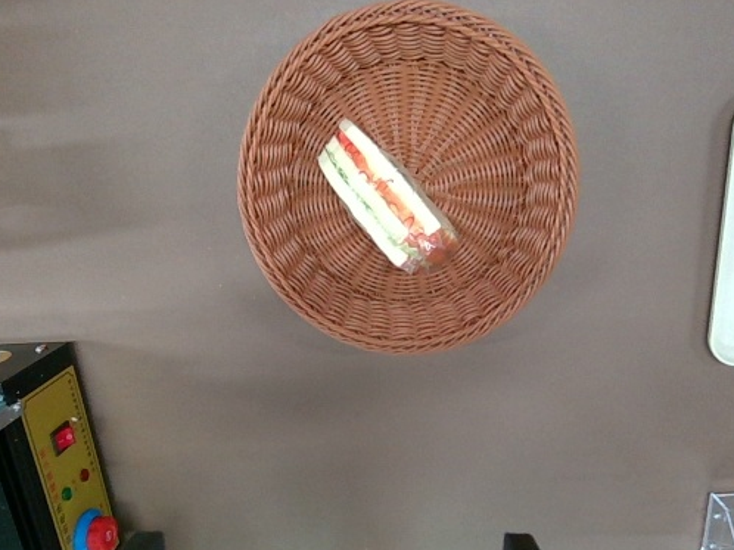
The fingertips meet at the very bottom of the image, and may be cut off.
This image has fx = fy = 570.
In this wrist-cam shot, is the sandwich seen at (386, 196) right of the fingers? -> yes
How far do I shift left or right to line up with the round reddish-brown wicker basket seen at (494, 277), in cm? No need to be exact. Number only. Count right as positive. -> 12
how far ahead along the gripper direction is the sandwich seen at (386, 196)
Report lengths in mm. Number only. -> 314
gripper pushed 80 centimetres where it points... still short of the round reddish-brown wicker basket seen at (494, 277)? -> no
